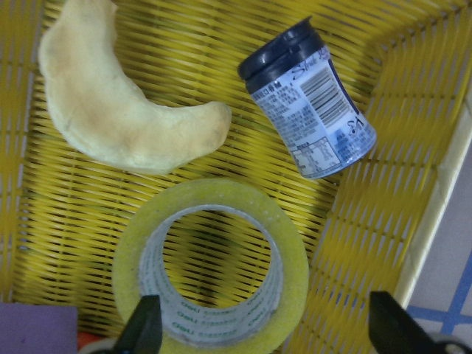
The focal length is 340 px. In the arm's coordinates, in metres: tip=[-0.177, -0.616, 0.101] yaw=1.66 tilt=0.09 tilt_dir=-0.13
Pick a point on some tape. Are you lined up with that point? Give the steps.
Tape: at (254, 326)
Going straight down, the gripper lands at: (256, 232)
Error right in the image ~ -0.003 m
Error up in the image ~ -0.035 m
Image right, in the arm's axes = (cos(yaw), sin(yaw)) = (cos(1.66), sin(1.66)) = (-0.089, 0.996)
Image up, in the arm's axes = (-sin(yaw), cos(yaw)) = (-0.996, -0.089)
Move = error right * image right + error up * image up = -0.003 * (-0.089, 0.996) + (-0.035) * (-0.996, -0.089) = (0.035, 0.000) m
New position = tip + move = (-0.177, -0.616) + (0.035, 0.000) = (-0.142, -0.616) m
Distance to move = sqrt(0.035**2 + 0.000**2) = 0.035 m
Lined up (within 0.02 m)? 0.035 >= 0.02, so no
